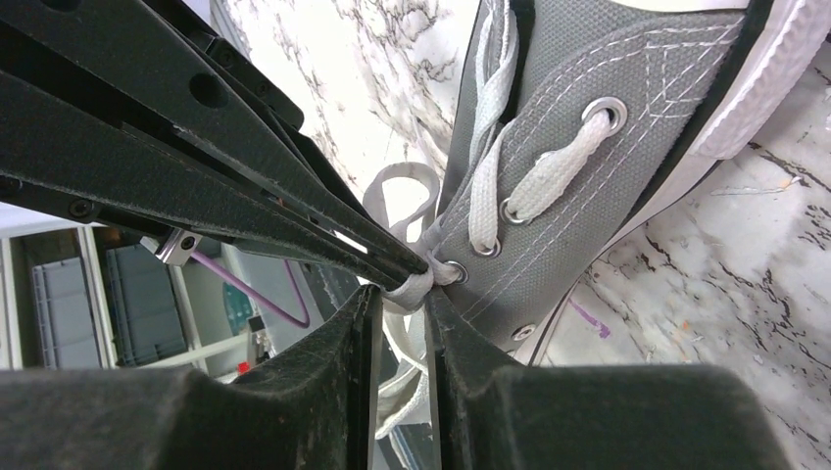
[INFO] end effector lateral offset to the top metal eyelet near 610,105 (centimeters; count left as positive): -4.8
